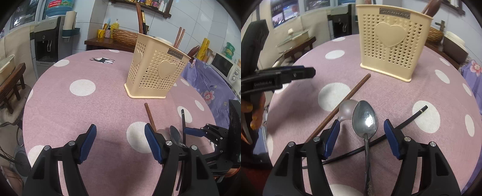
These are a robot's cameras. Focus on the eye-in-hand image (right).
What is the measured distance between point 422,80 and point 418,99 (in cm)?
7.1

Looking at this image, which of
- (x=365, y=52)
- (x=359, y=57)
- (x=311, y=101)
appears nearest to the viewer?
(x=311, y=101)

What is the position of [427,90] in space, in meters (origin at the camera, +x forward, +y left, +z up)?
(0.180, -0.158, 0.017)

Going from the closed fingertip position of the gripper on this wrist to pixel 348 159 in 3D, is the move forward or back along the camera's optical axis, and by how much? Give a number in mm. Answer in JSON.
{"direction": "back", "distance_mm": 23}

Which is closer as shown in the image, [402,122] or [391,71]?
[402,122]

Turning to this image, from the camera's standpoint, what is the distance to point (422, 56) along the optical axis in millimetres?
296

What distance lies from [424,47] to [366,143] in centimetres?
57.0

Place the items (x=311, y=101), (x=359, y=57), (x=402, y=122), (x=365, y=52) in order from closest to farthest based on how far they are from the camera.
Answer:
(x=402, y=122), (x=311, y=101), (x=365, y=52), (x=359, y=57)

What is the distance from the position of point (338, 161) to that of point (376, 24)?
0.230 m

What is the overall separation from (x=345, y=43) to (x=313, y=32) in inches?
29.11

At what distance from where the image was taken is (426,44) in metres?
0.477

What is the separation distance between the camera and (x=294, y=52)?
1.251 feet

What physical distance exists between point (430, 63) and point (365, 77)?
11.09 inches

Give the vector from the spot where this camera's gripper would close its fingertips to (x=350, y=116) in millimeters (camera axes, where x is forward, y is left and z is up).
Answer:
(15, 19, 6)

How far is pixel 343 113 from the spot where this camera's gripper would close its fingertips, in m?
0.038

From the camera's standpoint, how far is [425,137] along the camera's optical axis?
0.386 feet

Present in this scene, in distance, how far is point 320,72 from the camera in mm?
226

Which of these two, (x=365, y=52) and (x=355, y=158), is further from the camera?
(x=365, y=52)

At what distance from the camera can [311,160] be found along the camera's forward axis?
0.154 ft

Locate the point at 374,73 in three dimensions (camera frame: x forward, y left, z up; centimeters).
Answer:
(21.5, -2.9, 5.8)

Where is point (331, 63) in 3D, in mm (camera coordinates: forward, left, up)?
(250, 88, 101)

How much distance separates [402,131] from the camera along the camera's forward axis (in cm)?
12.8

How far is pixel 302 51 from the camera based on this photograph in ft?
1.453

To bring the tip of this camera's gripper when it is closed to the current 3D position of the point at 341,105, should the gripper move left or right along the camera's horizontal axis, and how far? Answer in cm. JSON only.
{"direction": "left", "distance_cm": 3.6}

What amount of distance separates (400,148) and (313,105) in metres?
0.160

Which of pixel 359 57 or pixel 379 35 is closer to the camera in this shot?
pixel 379 35

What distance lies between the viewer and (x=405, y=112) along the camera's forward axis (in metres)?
0.148
